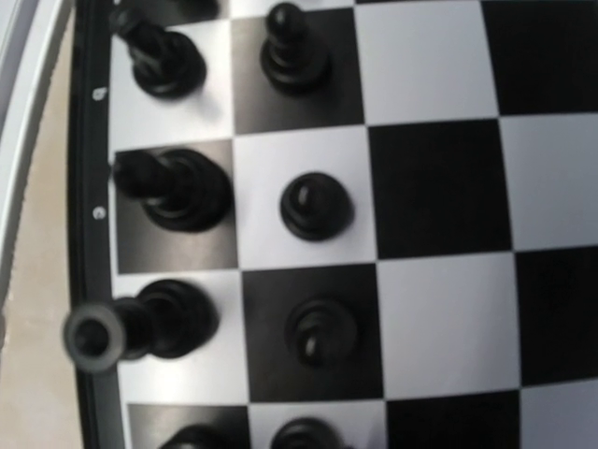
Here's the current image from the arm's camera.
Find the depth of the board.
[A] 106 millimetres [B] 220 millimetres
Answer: [A] 106 millimetres
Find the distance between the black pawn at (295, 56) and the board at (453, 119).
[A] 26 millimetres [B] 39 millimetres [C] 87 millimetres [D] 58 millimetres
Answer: [B] 39 millimetres
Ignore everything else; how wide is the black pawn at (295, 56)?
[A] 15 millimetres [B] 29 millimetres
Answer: [A] 15 millimetres
